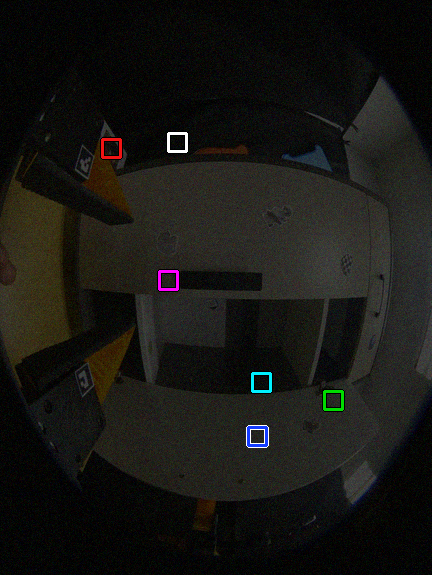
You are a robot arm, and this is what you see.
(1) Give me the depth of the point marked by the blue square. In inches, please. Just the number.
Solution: 10.1
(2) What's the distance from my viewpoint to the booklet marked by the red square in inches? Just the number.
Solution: 17.5
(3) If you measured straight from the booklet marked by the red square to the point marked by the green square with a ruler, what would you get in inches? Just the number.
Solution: 40.9
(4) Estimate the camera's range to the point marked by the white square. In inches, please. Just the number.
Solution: 24.0
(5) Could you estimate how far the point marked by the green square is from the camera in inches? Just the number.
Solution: 11.4
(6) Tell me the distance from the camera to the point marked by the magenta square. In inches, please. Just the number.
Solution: 12.8
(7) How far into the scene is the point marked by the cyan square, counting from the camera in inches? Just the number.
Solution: 17.2
